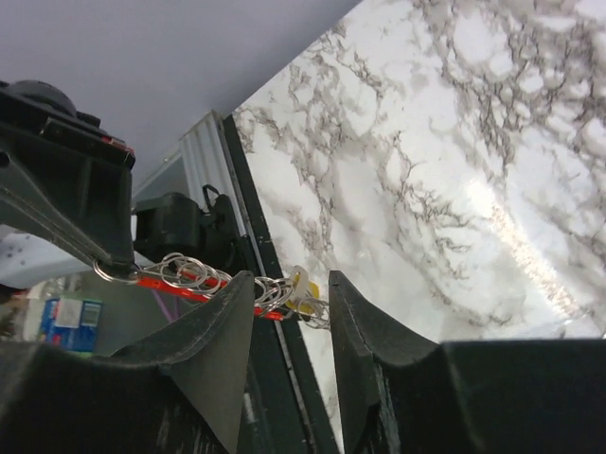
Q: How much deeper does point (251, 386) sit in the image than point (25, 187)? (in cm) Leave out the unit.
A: 29
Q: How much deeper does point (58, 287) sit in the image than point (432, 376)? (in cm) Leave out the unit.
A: 68
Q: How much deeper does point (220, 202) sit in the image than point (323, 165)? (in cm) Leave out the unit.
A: 8
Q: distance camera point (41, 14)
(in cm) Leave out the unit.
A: 49
